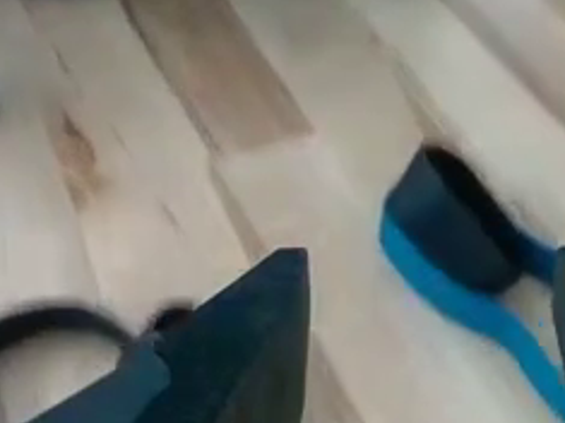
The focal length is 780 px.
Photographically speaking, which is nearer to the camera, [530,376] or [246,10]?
[530,376]

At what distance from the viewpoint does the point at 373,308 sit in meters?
0.234

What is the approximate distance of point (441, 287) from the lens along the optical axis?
229 millimetres

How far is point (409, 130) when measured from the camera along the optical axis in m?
0.286

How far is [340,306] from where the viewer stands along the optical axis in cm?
23.5

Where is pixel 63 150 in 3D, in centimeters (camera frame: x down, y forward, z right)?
(-2.2, 27.9, -7.5)

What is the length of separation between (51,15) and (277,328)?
0.930 feet

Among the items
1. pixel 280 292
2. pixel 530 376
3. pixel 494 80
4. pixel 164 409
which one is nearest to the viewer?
pixel 164 409

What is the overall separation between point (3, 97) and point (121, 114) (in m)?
0.045

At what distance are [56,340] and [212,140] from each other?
90 mm

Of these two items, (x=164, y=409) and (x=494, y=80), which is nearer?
(x=164, y=409)

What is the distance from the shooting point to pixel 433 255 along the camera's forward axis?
8.92 inches

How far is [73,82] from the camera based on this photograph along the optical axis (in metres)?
0.303

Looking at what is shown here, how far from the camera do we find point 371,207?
0.261m

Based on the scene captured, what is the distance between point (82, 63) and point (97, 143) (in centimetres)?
4.7

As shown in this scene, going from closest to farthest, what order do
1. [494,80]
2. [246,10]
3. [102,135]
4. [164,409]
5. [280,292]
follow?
[164,409] < [280,292] < [102,135] < [494,80] < [246,10]

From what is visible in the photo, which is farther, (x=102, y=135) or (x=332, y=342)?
(x=102, y=135)

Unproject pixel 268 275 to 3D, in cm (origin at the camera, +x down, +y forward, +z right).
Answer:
(0.8, 9.6, -0.1)

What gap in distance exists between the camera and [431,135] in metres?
0.284

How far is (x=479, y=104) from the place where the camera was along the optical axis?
11.65 inches

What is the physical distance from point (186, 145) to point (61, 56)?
7.3 centimetres

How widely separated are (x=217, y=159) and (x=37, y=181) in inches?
2.35

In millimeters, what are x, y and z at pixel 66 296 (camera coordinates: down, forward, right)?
(24, 239, -62)
